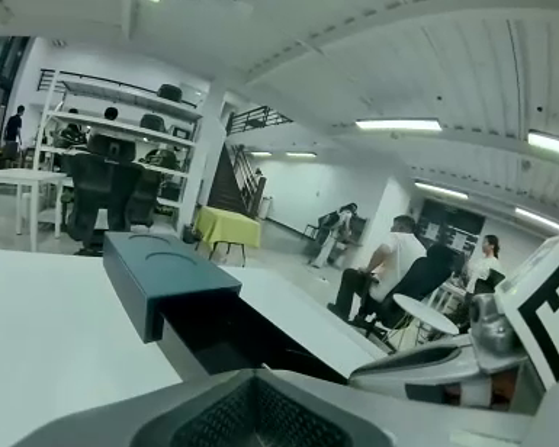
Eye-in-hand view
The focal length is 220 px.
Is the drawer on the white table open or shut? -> The drawer is open.
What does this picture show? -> A wide-angle view of a bright indoor workspace, with a small dark teal drawer unit on a white table in front and several people, chairs, shelves and a staircase behind it.
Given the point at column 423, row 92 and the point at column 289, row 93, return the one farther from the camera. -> point at column 289, row 93
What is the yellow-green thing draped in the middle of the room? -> A cloth covering a table
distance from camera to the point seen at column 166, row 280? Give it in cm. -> 25
